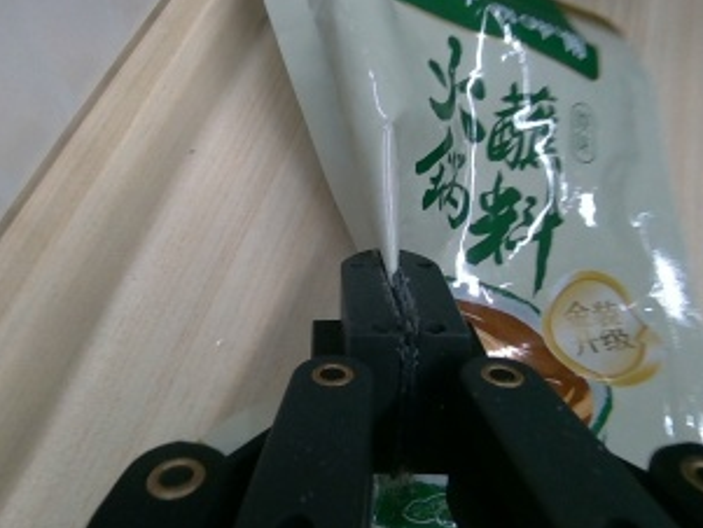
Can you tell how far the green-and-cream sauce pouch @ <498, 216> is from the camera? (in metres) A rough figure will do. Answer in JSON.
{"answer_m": 0.13}
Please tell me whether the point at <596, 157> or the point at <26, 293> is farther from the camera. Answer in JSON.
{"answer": "point at <596, 157>"}
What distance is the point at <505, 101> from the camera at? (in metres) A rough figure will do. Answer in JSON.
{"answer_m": 0.14}
